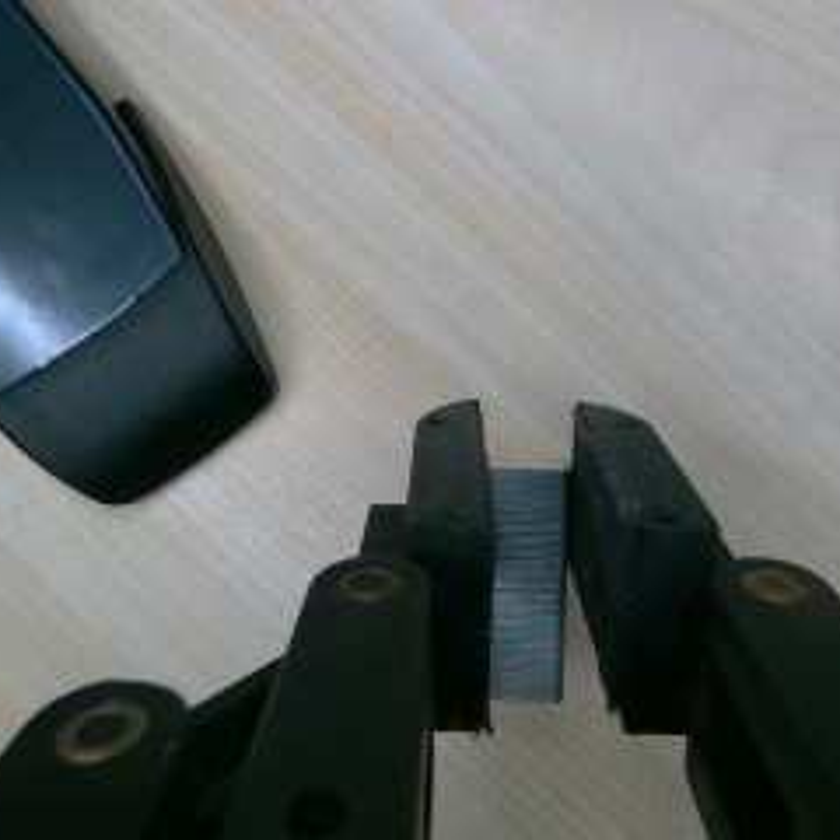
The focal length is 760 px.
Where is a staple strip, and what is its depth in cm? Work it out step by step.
Location: (526, 582)
Opposite edges: (528, 470), (528, 701)
Size in pixels = 701 − 470 = 231 px
Real size ≈ 3.0 cm
Depth = focal length × real size / size in pixels = 760 × 3.0 / 231 = 9.9 cm
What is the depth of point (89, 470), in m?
0.132
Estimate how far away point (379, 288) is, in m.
0.138
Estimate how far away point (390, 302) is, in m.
0.138
